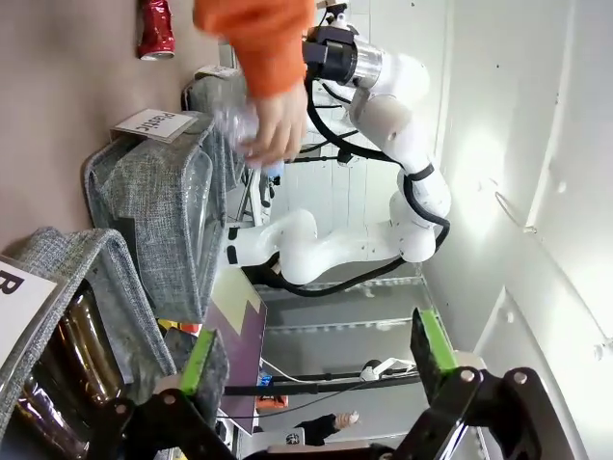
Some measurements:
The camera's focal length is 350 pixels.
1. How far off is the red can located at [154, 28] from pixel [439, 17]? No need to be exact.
roughly 311cm
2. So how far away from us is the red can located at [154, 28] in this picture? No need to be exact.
It's about 40cm away.
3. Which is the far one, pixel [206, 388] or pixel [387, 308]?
It would be pixel [387, 308].
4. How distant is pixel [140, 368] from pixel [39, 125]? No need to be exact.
Approximately 28cm.
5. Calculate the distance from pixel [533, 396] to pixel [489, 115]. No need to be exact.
Approximately 279cm.
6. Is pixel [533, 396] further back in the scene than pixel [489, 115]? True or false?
false
